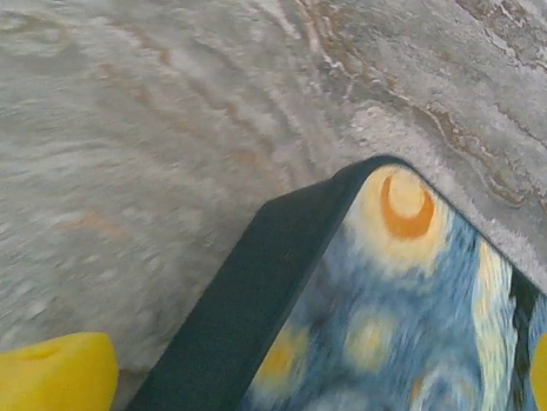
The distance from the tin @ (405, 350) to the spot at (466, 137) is 17 centimeters.
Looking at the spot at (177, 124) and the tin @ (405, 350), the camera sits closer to the tin @ (405, 350).
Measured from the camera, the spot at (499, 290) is 14 centimeters away.
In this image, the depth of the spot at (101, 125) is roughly 17 centimeters.
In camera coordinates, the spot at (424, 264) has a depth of 13 centimeters.
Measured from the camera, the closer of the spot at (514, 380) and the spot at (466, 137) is the spot at (514, 380).
